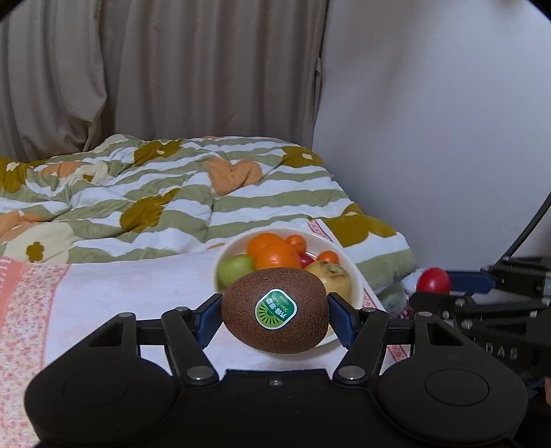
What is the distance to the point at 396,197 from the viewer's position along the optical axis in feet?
2.838

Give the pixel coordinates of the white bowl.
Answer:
[351, 272]

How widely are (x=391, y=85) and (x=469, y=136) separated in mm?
371

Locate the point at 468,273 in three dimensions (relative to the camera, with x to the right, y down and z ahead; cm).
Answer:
(15.5, 2.7, 16.5)

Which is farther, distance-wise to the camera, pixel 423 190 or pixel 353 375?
pixel 423 190

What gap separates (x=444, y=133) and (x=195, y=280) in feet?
2.537

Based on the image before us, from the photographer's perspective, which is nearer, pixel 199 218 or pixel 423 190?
pixel 199 218

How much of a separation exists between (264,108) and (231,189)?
741 millimetres

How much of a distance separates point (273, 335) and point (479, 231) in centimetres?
72.1

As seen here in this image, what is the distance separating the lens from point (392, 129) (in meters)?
0.810

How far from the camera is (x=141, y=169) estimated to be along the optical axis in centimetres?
88.7

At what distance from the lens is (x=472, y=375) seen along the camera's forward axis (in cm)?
4.8

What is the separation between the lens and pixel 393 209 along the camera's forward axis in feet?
2.921

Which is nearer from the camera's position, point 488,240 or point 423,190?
point 488,240

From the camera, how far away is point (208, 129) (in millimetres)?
1266

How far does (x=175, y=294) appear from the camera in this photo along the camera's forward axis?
1.042ft

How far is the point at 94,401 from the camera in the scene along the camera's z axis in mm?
40

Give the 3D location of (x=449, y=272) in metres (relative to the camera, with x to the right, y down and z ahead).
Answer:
(0.145, 0.027, 0.179)
